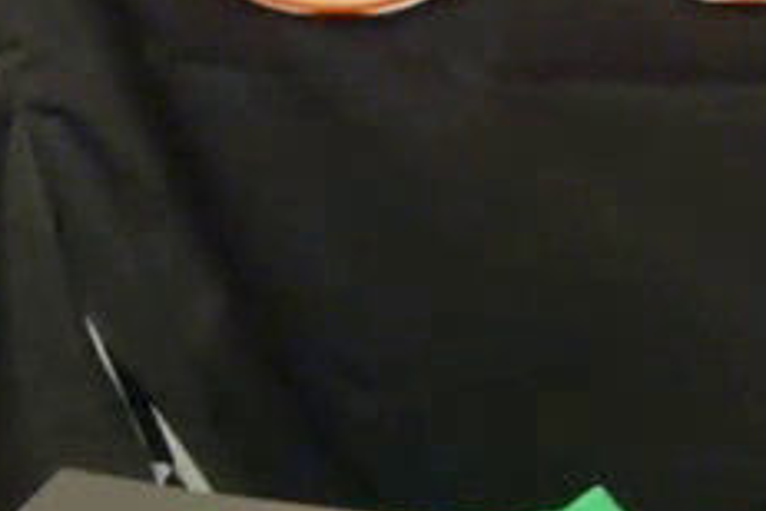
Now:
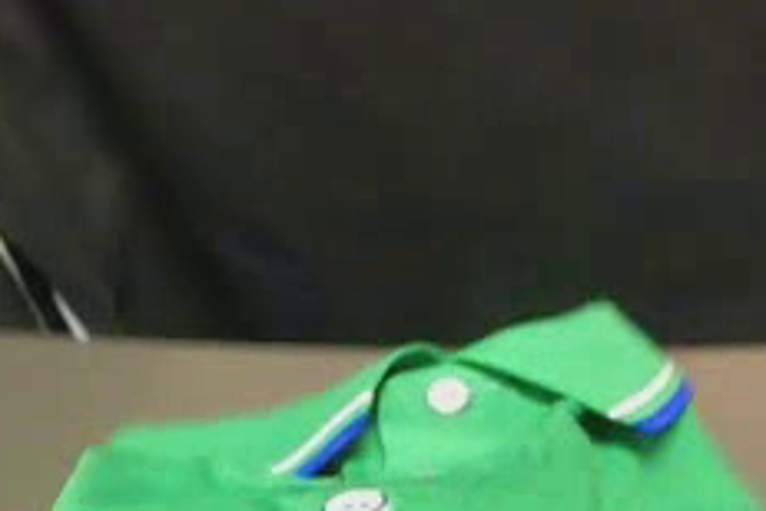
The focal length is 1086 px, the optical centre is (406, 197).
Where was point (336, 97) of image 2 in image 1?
[441, 244]
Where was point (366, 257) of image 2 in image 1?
[460, 395]
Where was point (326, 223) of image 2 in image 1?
[423, 358]
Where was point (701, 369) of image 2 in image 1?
out of view
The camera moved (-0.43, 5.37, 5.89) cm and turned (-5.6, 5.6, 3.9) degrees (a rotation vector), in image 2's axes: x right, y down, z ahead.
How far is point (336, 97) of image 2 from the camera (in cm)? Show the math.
In image 1: (441, 244)
Lens distortion: too large to triangulate
Depth by eye ~ 95.8 cm
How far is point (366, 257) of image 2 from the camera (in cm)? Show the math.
In image 1: (460, 395)
Lens distortion: too large to triangulate
Depth by eye ~ 104.0 cm
